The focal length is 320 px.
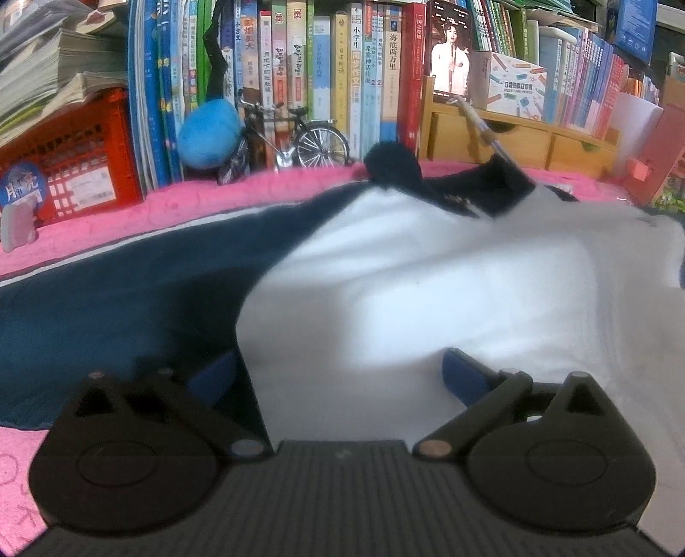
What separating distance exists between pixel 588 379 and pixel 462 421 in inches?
1.93

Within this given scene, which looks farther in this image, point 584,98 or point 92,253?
point 584,98

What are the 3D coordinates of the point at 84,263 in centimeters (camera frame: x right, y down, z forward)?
(-21.2, -1.1, 20.1)

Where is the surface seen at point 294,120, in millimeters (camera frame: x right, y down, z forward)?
(-59, -192, 359)

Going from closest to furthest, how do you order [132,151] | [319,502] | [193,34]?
[319,502]
[193,34]
[132,151]

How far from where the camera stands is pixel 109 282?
0.573ft

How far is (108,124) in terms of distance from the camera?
9.86 inches

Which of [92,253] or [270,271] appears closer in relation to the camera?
[270,271]

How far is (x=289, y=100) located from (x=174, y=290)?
296mm

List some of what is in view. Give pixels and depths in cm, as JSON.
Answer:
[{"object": "pink cover", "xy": [129, 214], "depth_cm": 29.0}]

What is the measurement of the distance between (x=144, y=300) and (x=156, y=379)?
0.092m

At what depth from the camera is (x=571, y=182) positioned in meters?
0.437

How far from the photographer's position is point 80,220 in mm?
284

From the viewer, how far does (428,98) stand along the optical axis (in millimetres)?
363

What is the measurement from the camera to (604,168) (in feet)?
1.559

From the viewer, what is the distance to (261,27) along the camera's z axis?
0.922 feet

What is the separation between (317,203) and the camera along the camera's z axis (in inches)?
9.84

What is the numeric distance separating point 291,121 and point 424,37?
20.3 cm
